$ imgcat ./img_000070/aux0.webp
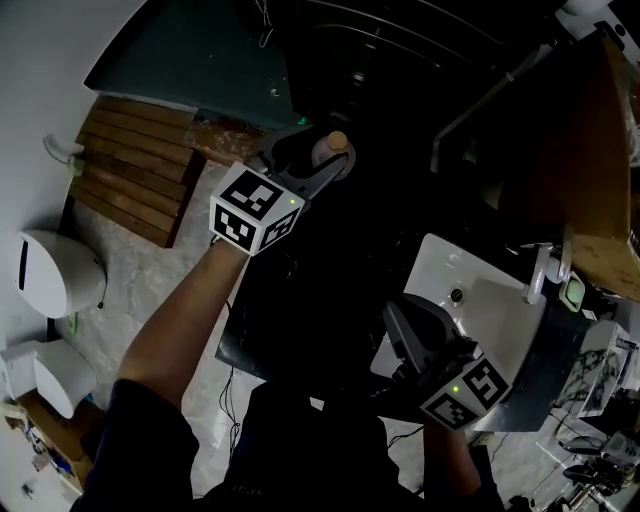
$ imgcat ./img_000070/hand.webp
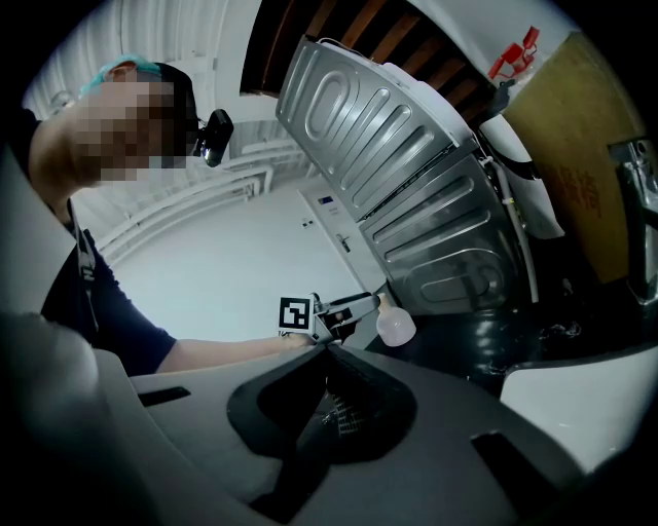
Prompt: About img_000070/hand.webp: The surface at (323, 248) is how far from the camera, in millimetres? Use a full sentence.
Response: The surface at (323, 248) is at a depth of 2231 mm.

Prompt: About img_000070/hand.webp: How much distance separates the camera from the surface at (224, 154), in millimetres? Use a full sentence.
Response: Relative to the camera, the surface at (224, 154) sits at a depth of 1244 mm.

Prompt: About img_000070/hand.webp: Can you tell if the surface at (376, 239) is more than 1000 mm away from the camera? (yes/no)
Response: no

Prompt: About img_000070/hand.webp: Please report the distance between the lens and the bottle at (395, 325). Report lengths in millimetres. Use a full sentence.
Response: The z-distance from the camera to the bottle at (395, 325) is 283 mm.

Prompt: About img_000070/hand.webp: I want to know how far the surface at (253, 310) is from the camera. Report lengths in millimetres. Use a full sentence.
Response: The range from the camera to the surface at (253, 310) is 1637 mm.

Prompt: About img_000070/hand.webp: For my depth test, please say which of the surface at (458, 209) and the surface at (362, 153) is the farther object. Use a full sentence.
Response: When the surface at (458, 209) and the surface at (362, 153) are compared by camera distance, the farther is the surface at (362, 153).

